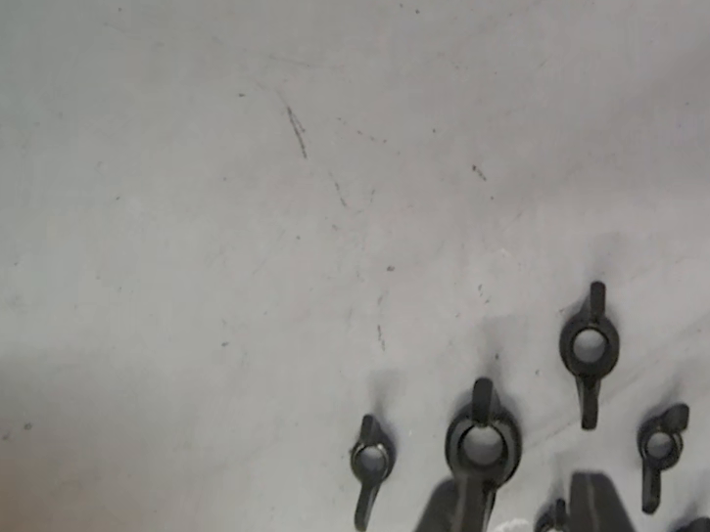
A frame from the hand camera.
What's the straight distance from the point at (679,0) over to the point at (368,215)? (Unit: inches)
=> ~4.0in
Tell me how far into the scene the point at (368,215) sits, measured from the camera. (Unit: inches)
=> 7.4in or so.
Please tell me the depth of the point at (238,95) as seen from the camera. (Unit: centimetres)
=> Estimated at 19.4cm.
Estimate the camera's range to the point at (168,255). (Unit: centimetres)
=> Roughly 20.5cm from the viewpoint.
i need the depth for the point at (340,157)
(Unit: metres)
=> The point at (340,157) sits about 0.188m away.
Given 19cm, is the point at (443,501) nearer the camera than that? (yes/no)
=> yes
